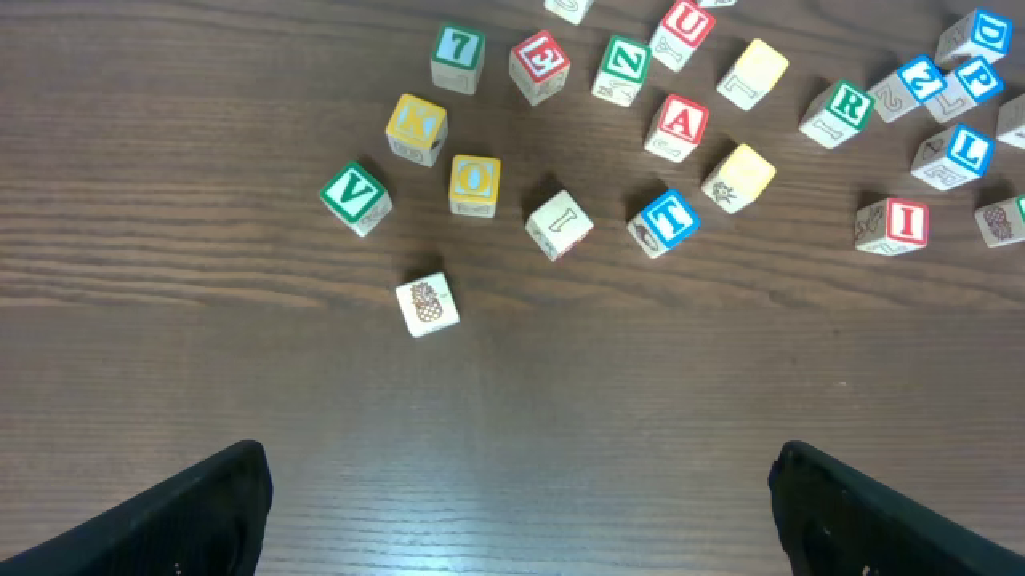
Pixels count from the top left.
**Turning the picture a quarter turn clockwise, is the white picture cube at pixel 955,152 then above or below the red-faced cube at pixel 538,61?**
Below.

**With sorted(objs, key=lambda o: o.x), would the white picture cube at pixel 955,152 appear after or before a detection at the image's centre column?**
After.

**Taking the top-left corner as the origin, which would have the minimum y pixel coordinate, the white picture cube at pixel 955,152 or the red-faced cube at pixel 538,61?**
The red-faced cube.

